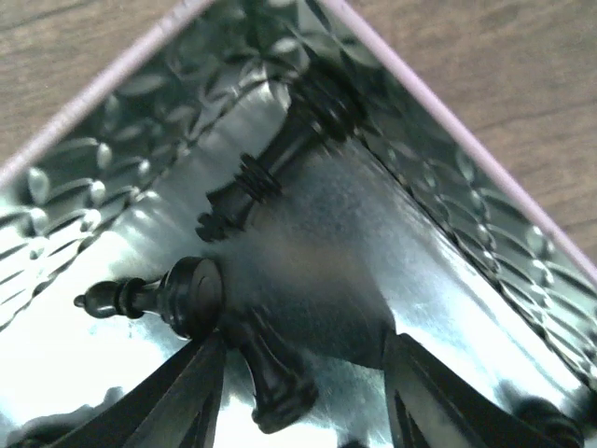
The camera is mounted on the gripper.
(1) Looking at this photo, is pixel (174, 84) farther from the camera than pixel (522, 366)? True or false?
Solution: False
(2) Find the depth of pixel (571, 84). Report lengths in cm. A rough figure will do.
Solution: Approximately 10 centimeters
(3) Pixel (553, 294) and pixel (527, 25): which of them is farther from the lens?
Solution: Pixel (527, 25)
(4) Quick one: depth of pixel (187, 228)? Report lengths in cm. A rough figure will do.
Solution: Approximately 10 centimeters
